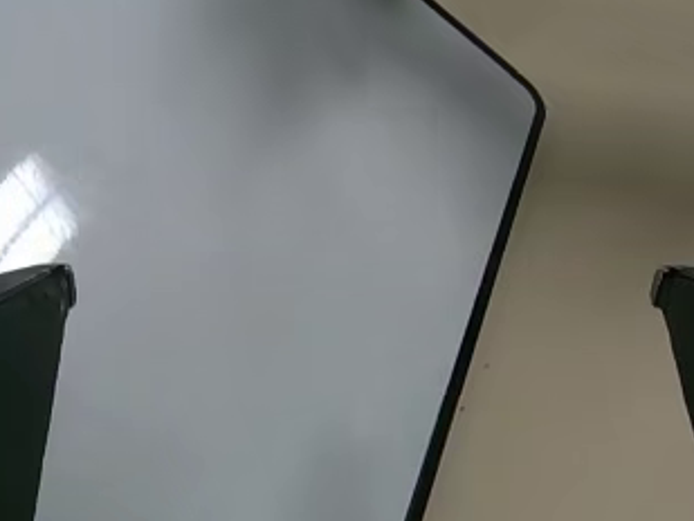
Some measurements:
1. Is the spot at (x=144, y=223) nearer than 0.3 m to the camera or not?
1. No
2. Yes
2
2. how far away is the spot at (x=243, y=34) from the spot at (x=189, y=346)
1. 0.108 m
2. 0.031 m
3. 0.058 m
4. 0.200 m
1
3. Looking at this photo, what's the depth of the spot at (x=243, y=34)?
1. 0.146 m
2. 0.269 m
2
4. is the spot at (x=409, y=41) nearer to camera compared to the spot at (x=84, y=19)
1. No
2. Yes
1
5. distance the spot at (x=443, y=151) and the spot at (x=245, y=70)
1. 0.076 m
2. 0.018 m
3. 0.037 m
1
